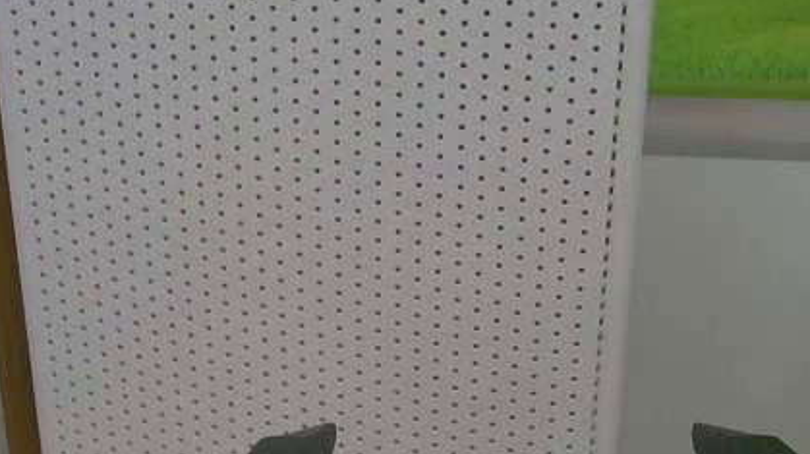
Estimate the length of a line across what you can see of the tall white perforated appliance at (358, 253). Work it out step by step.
True size ≈ 53.4 cm
Edge pixels: (20, 253), (629, 253)
Apparent size = 629 - 20 = 609 px
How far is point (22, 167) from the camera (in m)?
0.650
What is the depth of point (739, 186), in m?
1.098
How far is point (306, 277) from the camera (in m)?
0.650
